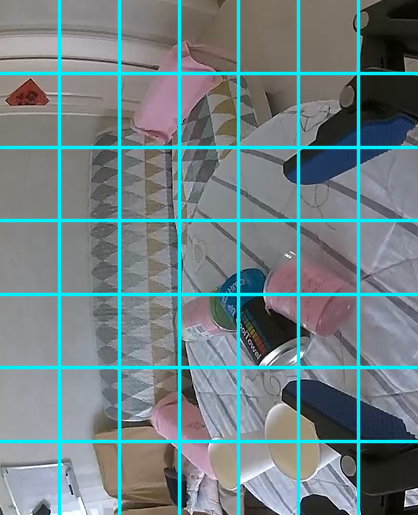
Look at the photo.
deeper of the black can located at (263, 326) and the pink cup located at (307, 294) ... The black can.
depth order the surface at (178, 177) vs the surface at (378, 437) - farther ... The surface at (178, 177).
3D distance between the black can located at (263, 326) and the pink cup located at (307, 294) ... 0.07 m.
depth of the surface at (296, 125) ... 0.32 m.
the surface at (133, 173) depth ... 1.53 m.
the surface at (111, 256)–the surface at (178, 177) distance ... 0.52 m.
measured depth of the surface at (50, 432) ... 1.24 m.
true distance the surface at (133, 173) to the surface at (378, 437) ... 1.61 m.
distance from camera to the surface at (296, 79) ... 1.24 m.
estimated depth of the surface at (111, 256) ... 1.45 m.
